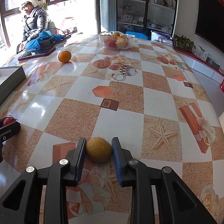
### How wide is the yellow round fruit @ (99, 149) from the gripper's point of view (cm)? Roughly is fine. Digits only.
3

### Tell me how far into the scene the yellow round fruit @ (99, 149) sits, measured from the camera. Give it in cm. Roughly is fine. Digits only.
10

